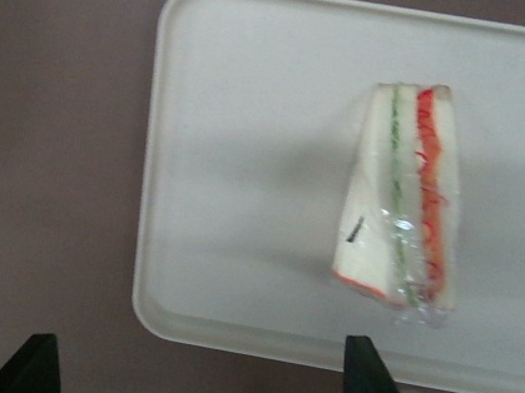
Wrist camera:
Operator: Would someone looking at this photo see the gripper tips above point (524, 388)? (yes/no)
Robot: Yes.
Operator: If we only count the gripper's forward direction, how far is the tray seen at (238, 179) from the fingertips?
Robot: Close to 19 centimetres.
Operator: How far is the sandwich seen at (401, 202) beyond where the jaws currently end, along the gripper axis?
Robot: Around 13 centimetres to go.
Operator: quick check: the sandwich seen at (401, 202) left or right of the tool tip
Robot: The sandwich seen at (401, 202)? right.
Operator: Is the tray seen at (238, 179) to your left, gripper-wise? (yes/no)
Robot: No.
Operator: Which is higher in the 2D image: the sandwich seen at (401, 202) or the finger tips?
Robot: In the 2D image, the sandwich seen at (401, 202) appears higher than the finger tips.
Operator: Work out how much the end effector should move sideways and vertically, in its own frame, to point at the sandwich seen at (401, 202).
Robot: The gripper should go 11 centimetres to the right and 2 centimetres up.
